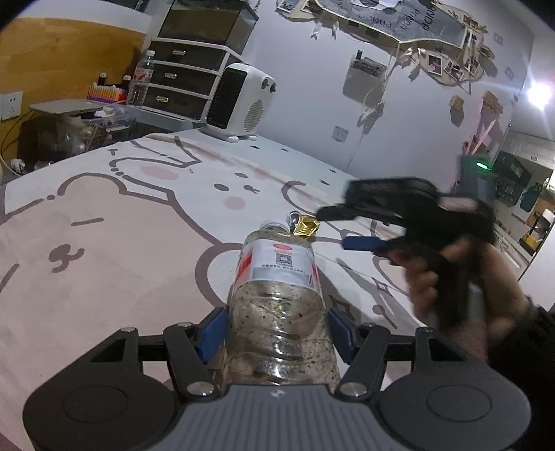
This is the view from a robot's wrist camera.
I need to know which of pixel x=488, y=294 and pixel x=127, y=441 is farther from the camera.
Pixel x=488, y=294.
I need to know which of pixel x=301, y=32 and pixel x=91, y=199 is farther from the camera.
Pixel x=301, y=32.
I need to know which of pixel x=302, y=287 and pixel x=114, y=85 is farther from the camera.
Pixel x=114, y=85.
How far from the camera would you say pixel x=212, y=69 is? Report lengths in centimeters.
67.8 cm.
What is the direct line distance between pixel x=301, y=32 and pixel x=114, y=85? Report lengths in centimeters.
76.4 cm.
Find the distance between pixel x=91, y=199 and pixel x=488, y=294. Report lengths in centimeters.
41.1 cm.
